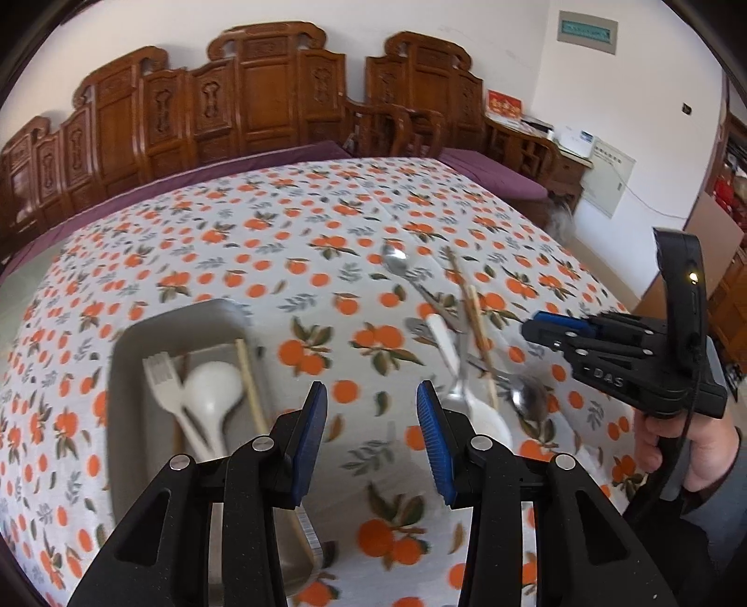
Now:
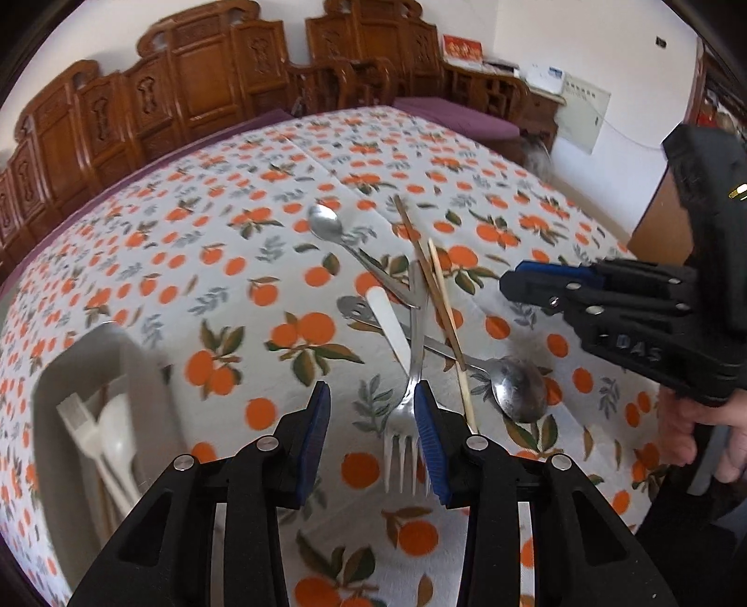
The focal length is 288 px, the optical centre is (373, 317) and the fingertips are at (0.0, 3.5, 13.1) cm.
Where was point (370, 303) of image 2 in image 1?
[429, 325]
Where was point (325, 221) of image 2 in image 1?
[397, 260]
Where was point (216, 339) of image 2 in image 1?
[307, 333]
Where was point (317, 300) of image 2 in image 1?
[389, 317]
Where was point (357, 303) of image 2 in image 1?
[419, 324]
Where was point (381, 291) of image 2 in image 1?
[437, 317]
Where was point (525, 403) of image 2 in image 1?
[532, 409]
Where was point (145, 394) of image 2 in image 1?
[251, 364]
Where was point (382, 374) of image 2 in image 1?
[437, 374]
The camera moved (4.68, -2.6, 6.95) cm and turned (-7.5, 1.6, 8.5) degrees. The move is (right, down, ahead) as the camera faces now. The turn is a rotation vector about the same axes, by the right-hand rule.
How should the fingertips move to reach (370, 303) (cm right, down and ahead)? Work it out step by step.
In image 1: (429, 325)
Lens distortion: small
Corrected for the turn = (429, 325) rotated by (7.5, -1.6, -8.5) degrees = (419, 280)
Parallax in x = 419 − 370 = 49 px
Pixels from centre = 419 − 373 = 46 px
Depth = (focal length × move right − pixels from centre × move ahead) ÷ parallax = (288 × 4.68 − 46 × 6.95) ÷ 49 = (1347.84 − 319.7) ÷ 49 = 1028.14 ÷ 49 = 21.0 cm
Right of the camera = (x − centre x) × depth ÷ focal length = (370 − 373) × 21.0 ÷ 288 = -0.2 cm
Down from the camera = (y − centre y) × depth ÷ focal length = (303 − 317) × 21.0 ÷ 288 = -1.0 cm
From the fingertips = (right, down, depth) − fingertips = (-0.2, -1.0, 21.0) − (0.0, 3.5, 13.1) = (-0.2, -4.5, 7.9) cm
Would the fingertips close on that exact spot? no
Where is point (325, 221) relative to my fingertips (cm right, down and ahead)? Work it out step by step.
In image 1: (397, 260)
Lens distortion: too large to triangulate
Estimated depth ≈ 24.5 cm
Right of the camera ≈ -4.3 cm
Down from the camera ≈ -8.6 cm
From the fingertips = (right, down, depth) − fingertips = (-4.3, -8.6, 24.5) − (0.0, 3.5, 13.1) = (-4.3, -12.1, 11.4) cm
Would the fingertips close on that exact spot? no
